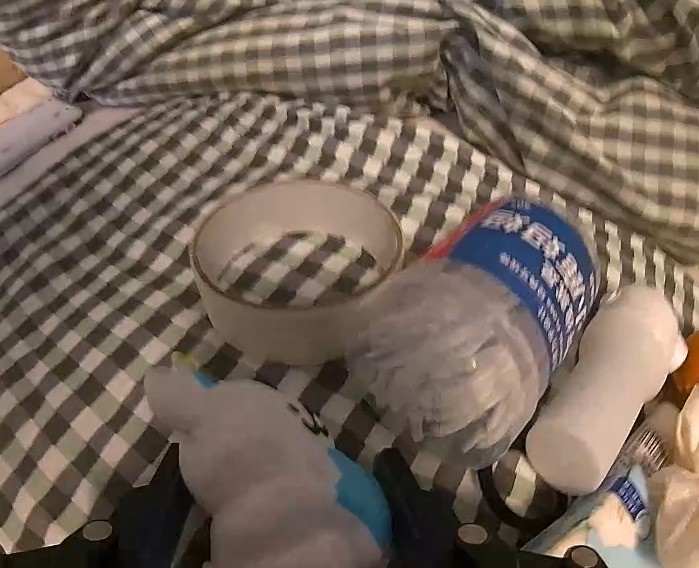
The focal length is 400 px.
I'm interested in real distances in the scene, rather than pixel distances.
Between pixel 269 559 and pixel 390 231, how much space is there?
5.19 inches

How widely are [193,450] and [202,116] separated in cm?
23.7

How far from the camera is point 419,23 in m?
0.216

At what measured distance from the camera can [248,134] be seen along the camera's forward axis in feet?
0.809

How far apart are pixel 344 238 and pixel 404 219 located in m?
0.033

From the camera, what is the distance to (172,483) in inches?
3.16

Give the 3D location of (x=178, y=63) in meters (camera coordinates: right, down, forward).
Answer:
(-0.119, -0.175, 0.256)

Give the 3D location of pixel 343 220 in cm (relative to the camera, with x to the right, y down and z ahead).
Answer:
(-0.2, -3.0, 19.1)

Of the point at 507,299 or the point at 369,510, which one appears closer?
the point at 369,510

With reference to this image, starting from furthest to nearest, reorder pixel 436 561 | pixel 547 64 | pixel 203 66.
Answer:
1. pixel 203 66
2. pixel 547 64
3. pixel 436 561

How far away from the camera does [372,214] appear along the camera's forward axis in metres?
0.178

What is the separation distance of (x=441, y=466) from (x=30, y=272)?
211 mm

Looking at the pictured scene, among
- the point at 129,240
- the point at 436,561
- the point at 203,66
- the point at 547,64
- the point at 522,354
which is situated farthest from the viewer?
the point at 203,66

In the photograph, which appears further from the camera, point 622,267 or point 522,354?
point 622,267

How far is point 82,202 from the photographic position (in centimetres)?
19.8

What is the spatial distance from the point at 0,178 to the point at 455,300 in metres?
0.359

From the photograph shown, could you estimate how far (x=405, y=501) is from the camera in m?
0.085

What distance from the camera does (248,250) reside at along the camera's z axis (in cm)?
18.7

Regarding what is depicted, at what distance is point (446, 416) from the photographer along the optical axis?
4.42 inches

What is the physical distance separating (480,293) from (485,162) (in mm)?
154

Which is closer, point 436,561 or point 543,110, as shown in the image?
point 436,561

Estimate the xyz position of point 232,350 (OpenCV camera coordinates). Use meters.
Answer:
(-0.044, 0.025, 0.146)

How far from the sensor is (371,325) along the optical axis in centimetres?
12.1
